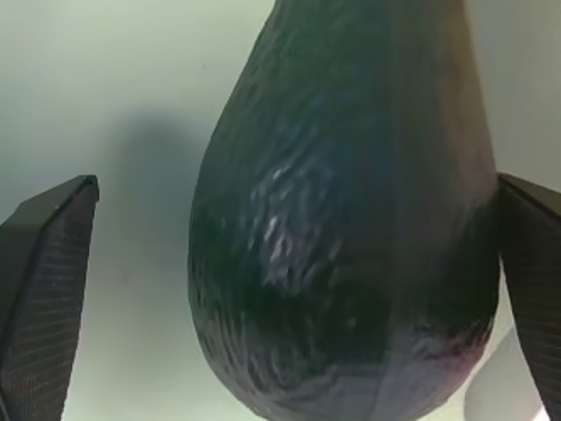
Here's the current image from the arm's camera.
Input: Quick sanity check: the dark green avocado seen at 347,175 more than 6 centimetres out from the camera? Reply YES or NO.
Output: YES
Input: Camera-to-spot at 228,78 range?
Output: 14.5 centimetres, roughly.
Input: From this vantage point, how far off is the spot at 290,214?
Output: 9.4 centimetres.
Input: Need depth of the spot at 22,159 from the camera.
Output: It's roughly 14.0 centimetres from the lens.
Input: Tell me the distance between the dark green avocado seen at 347,175 and the spot at 228,78.
Output: Best guess: 6.2 centimetres.
Input: How long would a straight line from the spot at 290,214 to the spot at 241,310 be?
Output: ~1.7 centimetres
Input: Give me the depth of the spot at 416,41.
Output: Estimated at 9.8 centimetres.
